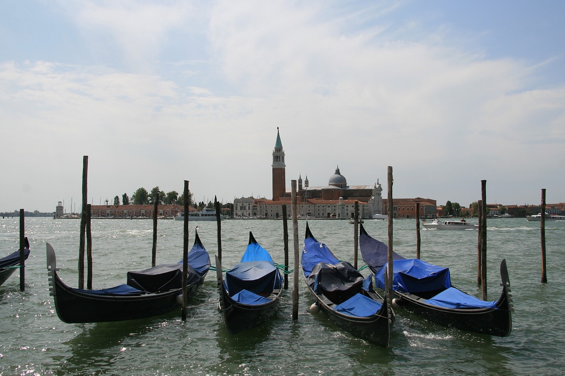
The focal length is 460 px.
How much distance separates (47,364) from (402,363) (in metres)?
4.23

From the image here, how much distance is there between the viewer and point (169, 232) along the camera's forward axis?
38.1m

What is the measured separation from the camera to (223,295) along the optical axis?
6376mm

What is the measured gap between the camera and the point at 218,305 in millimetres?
7982

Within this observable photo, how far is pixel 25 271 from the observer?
12578 mm

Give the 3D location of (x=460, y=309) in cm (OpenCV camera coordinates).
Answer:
(256, 174, 657)

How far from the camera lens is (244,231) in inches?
1517

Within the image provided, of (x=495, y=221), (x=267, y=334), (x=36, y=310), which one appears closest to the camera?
(x=267, y=334)

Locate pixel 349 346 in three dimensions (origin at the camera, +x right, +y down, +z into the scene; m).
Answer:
(0.89, 2.10, 6.10)

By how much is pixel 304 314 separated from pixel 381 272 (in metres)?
2.62

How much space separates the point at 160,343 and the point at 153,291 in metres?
1.98

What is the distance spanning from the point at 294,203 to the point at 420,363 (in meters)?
3.20

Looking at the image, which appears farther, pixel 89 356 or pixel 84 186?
pixel 84 186

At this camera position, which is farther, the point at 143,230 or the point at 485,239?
the point at 143,230

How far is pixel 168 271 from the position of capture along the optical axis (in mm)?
8522

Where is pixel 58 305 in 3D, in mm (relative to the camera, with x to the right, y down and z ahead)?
(-3041, 1591, 6346)

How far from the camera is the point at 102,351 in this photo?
19.7ft

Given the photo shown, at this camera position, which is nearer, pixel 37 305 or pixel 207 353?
pixel 207 353

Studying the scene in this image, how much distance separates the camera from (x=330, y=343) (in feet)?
20.6

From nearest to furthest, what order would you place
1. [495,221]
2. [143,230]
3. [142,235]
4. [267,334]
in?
[267,334]
[142,235]
[143,230]
[495,221]

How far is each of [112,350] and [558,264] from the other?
1321 centimetres

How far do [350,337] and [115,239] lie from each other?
2518 cm

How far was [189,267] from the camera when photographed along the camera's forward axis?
9644 millimetres
